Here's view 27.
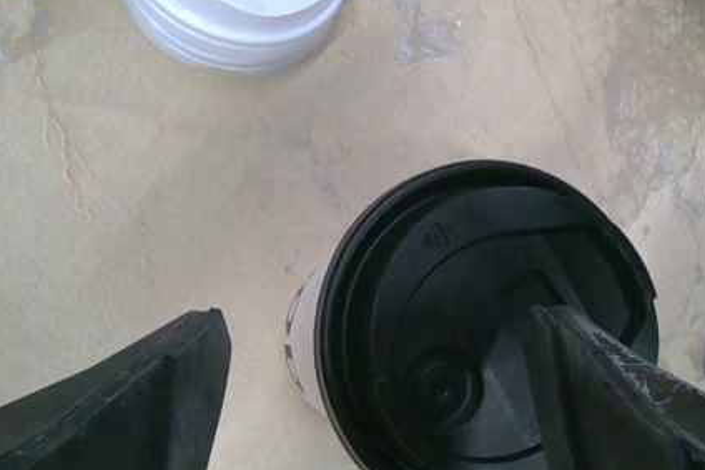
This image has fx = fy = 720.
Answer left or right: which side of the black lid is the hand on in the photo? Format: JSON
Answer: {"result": "left"}
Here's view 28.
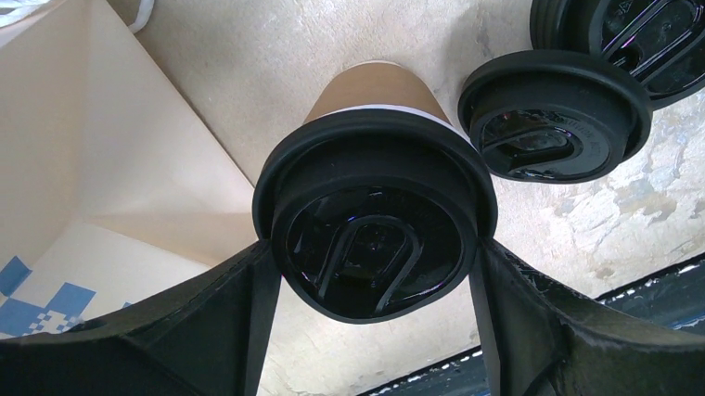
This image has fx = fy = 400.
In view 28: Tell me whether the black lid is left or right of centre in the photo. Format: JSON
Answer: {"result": "right"}
